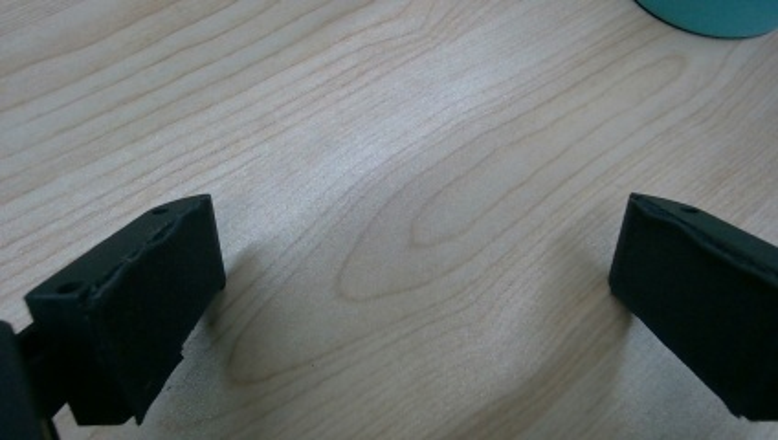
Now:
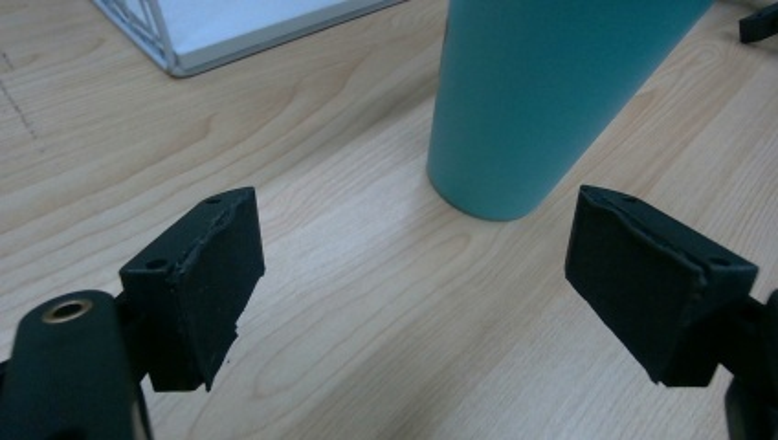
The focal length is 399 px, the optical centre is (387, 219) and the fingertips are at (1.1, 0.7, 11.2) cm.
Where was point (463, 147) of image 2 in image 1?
out of view
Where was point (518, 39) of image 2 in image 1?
out of view
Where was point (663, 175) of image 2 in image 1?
out of view
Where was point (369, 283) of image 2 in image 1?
[550, 113]
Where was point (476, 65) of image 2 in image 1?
out of view
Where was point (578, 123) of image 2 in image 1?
out of view
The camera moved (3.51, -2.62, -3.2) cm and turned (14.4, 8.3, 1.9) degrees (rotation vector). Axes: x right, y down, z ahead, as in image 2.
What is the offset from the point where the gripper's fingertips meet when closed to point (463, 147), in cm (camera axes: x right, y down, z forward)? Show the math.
Match in image 1: out of view, so can't triangulate
Depth: about 15.7 cm
Right of the camera = (x - centre x) * depth / focal length = (463 - 387) * 15.7 / 399 = 3.0 cm
Down from the camera = (y - centre y) * depth / focal length = (147 - 219) * 15.7 / 399 = -2.8 cm
Offset = (right, down, depth) - fingertips = (3.0, -2.8, 15.7) - (1.1, 0.7, 11.2) = (1.9, -3.5, 4.5) cm
Between the fingers? no
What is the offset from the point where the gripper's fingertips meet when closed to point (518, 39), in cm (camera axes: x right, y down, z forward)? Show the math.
Match in image 1: out of view, so can't triangulate
Depth: about 11.6 cm
Right of the camera = (x - centre x) * depth / focal length = (518 - 387) * 11.6 / 399 = 3.8 cm
Down from the camera = (y - centre y) * depth / focal length = (39 - 219) * 11.6 / 399 = -5.2 cm
Offset = (right, down, depth) - fingertips = (3.8, -5.2, 11.6) - (1.1, 0.7, 11.2) = (2.7, -5.9, 0.4) cm
Between the fingers? no
